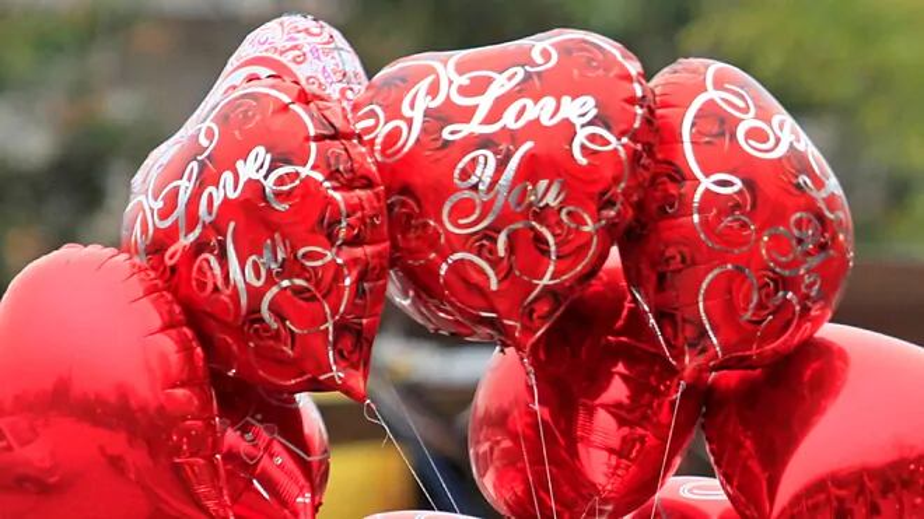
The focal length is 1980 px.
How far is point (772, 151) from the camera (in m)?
2.223
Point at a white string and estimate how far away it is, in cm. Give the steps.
Pixel: (396, 446)
Endpoints: (366, 400), (436, 509)
Apparent span = sqrt((436 - 366)**2 + (509 - 400)**2) = 130 px
Real span ~ 15.0 cm
Depth = focal length * real span / apparent span = 1980 * 15.0 / 130 = 228.5 cm
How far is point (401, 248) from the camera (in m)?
2.170
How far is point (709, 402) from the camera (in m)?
2.391
